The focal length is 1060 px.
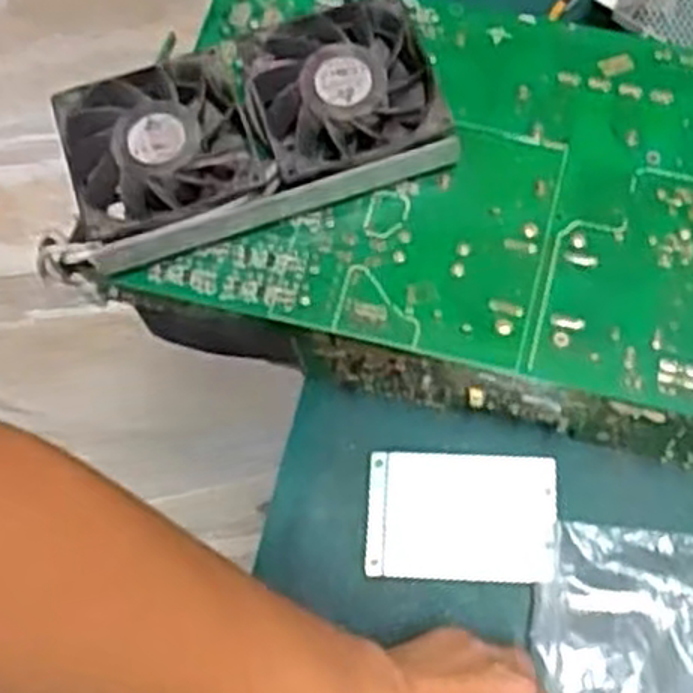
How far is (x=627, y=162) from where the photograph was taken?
560 mm

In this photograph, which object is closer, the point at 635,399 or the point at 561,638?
the point at 635,399

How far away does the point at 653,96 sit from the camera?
57.0cm

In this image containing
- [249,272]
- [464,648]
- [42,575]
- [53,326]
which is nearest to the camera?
[42,575]

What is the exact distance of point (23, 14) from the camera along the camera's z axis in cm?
166.4

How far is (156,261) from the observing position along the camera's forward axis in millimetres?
558

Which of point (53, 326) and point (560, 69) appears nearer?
point (560, 69)

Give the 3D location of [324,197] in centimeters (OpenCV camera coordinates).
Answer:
(-1.1, -7.8, 55.0)

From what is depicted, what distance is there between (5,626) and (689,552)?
1.251 feet

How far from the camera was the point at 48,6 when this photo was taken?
1.664 m

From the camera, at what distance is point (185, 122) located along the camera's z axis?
552mm

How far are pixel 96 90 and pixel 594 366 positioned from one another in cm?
29.3

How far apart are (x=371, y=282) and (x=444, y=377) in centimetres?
7.1

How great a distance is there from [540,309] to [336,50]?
0.564 ft

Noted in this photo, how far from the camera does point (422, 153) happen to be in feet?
1.778

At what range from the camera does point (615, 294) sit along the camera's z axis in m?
0.536

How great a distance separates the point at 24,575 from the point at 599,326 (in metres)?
0.298

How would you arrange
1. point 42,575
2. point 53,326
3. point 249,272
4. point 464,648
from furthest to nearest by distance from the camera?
1. point 53,326
2. point 249,272
3. point 464,648
4. point 42,575

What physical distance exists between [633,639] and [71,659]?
1.043 ft

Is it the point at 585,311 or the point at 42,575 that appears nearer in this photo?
the point at 42,575

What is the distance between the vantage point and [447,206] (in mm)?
564

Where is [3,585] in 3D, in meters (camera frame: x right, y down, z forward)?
(-0.115, 0.080, 0.372)

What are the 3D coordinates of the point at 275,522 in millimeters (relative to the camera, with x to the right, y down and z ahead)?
(-41, 104, 641)
